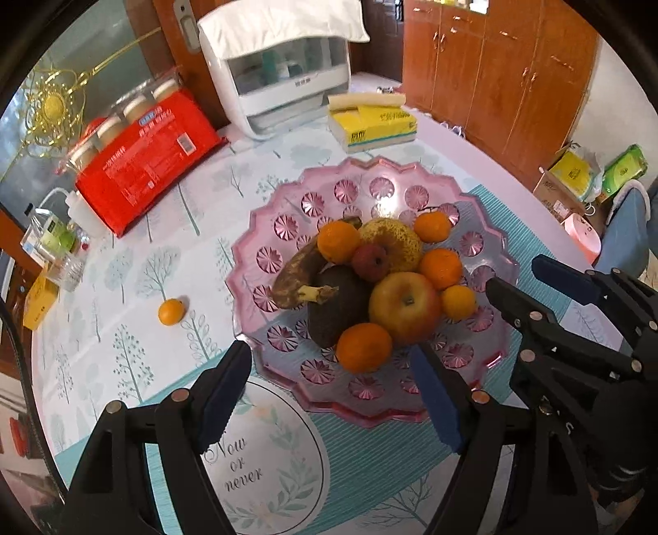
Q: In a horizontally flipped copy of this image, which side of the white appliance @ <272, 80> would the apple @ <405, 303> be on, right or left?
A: Left.
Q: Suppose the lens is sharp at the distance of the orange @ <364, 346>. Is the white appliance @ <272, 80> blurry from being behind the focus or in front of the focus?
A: Behind the focus.
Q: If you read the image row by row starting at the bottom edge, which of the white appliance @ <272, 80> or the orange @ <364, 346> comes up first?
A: The orange.
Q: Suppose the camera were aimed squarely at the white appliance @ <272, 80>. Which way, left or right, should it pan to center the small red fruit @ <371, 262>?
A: Right.
